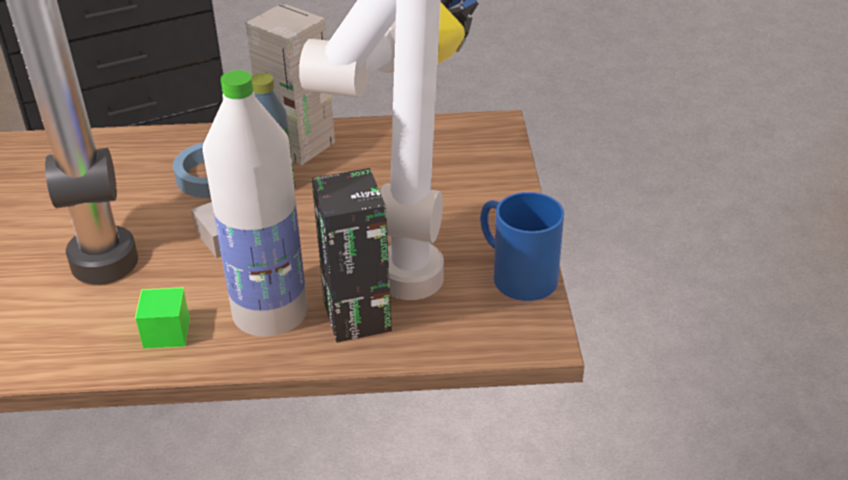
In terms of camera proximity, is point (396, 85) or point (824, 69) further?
point (824, 69)

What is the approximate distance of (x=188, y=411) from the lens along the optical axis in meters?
2.246

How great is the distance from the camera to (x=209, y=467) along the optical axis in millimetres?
2127

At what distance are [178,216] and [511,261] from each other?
456 millimetres

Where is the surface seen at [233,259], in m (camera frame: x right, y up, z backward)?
(-0.205, -0.021, -1.127)

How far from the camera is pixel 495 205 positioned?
123.1 centimetres

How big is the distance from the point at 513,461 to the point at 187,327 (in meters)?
1.093

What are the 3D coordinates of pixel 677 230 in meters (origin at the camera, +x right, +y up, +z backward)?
(0.656, 0.025, -2.705)

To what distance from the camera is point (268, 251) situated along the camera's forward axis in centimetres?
111.5

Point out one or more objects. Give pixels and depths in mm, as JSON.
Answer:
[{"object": "box", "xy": [353, 253], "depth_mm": 1106}, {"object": "block", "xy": [162, 318], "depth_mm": 1150}]

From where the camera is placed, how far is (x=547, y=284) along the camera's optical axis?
1222 millimetres

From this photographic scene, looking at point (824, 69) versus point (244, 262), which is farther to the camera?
point (824, 69)

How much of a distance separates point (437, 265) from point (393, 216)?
95 millimetres

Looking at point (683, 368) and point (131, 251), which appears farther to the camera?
point (683, 368)

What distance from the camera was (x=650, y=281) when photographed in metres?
2.552

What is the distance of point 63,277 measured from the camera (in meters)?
1.275

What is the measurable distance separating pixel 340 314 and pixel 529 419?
1.146 meters

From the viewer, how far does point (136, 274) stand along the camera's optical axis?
4.191 feet
